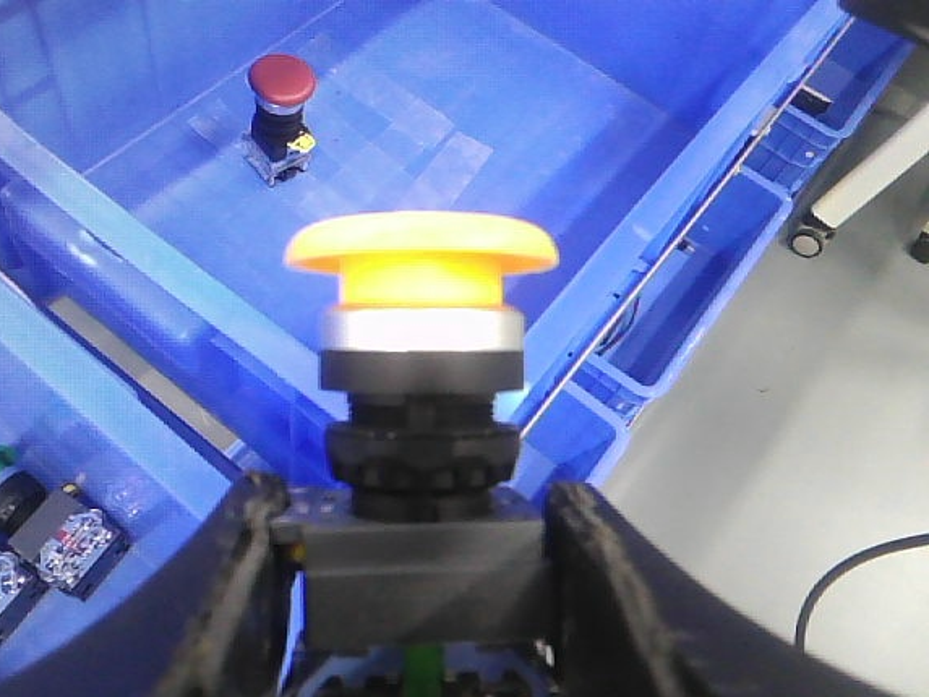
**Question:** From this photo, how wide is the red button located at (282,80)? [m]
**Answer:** 0.038m

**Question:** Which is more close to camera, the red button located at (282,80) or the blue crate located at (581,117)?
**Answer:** The red button

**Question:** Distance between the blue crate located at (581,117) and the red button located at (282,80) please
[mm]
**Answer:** 237mm

